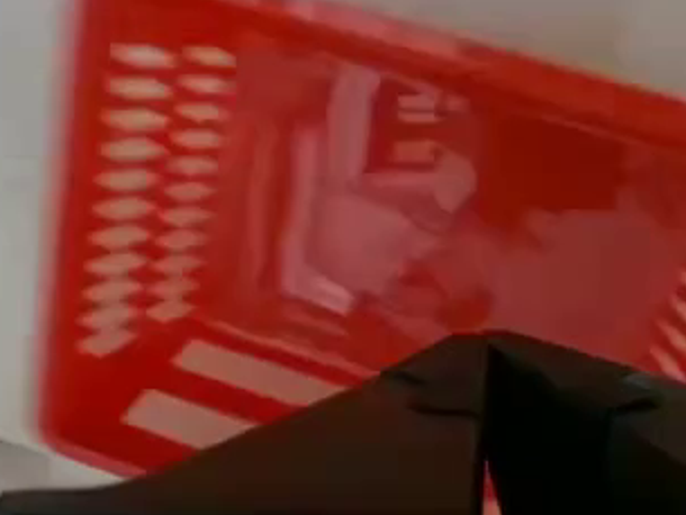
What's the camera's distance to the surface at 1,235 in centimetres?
~23.1 centimetres

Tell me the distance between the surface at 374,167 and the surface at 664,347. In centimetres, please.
~9.3 centimetres

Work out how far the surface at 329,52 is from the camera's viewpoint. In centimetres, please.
~19.1 centimetres

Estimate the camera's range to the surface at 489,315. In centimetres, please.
~20.2 centimetres

